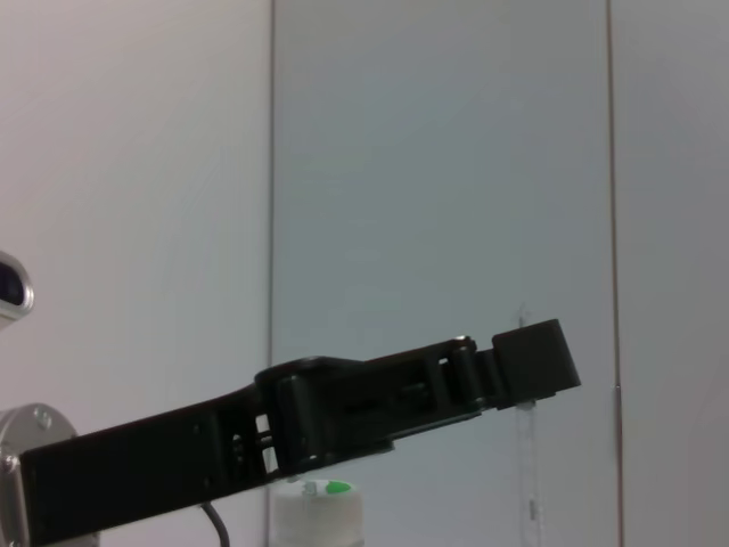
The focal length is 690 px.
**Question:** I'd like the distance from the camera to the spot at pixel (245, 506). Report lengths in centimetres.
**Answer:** It's roughly 76.3 centimetres from the lens.

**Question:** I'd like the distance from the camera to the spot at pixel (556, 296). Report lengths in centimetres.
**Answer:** It's roughly 52.7 centimetres from the lens.

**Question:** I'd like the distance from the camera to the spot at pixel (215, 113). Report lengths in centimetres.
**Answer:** It's roughly 77.6 centimetres from the lens.

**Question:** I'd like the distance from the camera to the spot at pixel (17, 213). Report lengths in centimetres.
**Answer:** It's roughly 64.2 centimetres from the lens.

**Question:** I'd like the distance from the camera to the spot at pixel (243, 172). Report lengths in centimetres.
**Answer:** It's roughly 79.4 centimetres from the lens.

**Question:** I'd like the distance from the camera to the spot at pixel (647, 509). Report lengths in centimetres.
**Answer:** It's roughly 46.1 centimetres from the lens.

